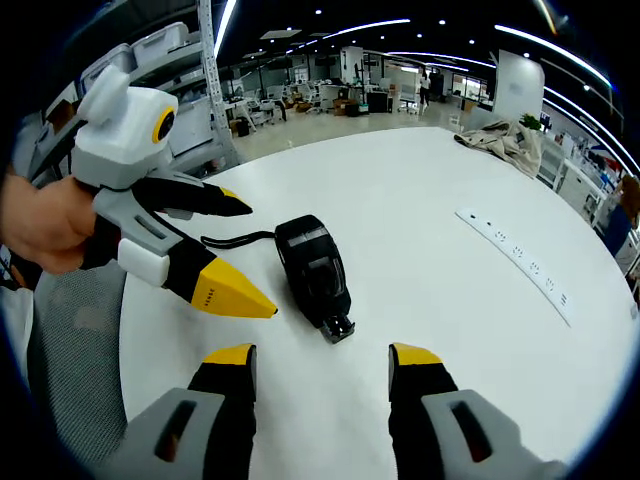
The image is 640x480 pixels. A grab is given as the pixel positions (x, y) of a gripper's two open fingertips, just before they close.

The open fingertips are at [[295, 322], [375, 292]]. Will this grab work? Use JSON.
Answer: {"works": false, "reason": "misses"}

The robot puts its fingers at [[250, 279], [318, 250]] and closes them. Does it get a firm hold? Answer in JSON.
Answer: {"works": false, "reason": "finger_hits_object"}

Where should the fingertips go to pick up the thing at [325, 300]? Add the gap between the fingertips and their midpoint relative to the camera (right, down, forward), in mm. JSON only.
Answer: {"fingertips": [[281, 288], [349, 259]], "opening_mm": 65, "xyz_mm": [-6, 23, 181]}

